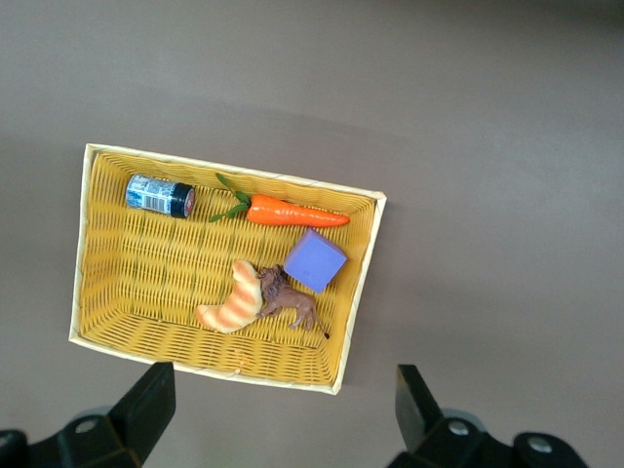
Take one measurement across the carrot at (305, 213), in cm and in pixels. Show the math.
Actual size ≈ 15.5 cm
Edge pixels: (240, 202), (348, 221)
Size in the image = √((348 − 240)² + (221 − 202)²) = 110 px
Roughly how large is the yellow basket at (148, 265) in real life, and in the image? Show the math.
Actual size ≈ 38.2 cm
Edge pixels: (78, 246), (359, 295)
Size in the image = √((359 − 78)² + (295 − 246)²) = 285 px
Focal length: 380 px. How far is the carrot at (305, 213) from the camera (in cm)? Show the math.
Depth = focal length × actual size ÷ size in the image = 380 × 15.5 ÷ 110 = 53.5 cm
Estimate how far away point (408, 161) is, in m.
0.549
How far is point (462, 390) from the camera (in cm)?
60.2
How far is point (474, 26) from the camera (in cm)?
52.3
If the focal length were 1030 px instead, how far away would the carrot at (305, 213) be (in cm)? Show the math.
Depth = focal length × actual size ÷ size in the image = 1030 × 15.5 ÷ 110 = 145.1 cm
